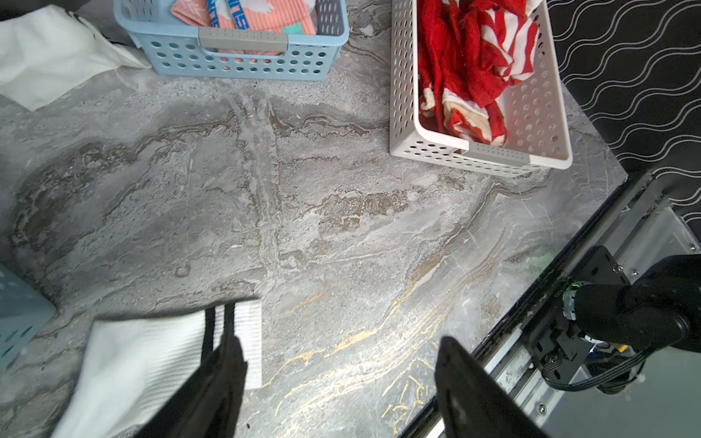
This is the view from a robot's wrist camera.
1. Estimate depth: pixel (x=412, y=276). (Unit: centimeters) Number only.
34.8
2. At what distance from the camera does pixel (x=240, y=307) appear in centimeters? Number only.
28.1
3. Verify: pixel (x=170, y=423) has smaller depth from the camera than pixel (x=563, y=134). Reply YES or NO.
YES.
